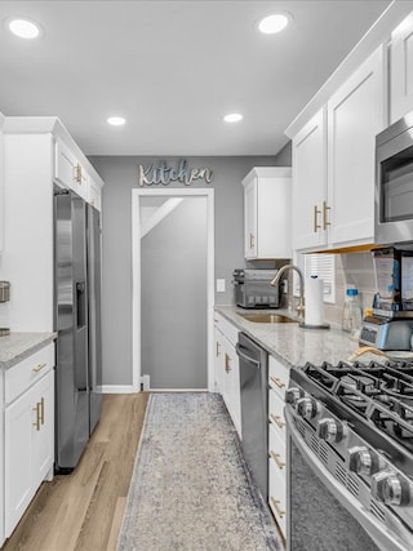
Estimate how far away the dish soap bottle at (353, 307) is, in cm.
244.1
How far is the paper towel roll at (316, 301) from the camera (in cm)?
262.5
